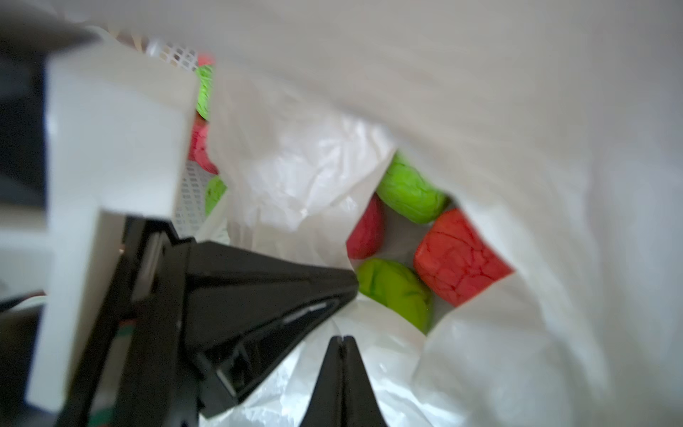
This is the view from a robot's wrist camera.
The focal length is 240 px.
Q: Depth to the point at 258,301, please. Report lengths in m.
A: 0.098 metres or so.
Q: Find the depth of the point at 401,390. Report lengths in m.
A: Looks like 0.109 metres.
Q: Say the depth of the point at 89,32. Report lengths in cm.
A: It's 5.0 centimetres away.
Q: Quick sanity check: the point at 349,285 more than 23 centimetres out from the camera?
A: no
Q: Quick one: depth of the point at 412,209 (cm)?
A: It's about 16.3 centimetres away.
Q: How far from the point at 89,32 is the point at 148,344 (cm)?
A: 7.9 centimetres
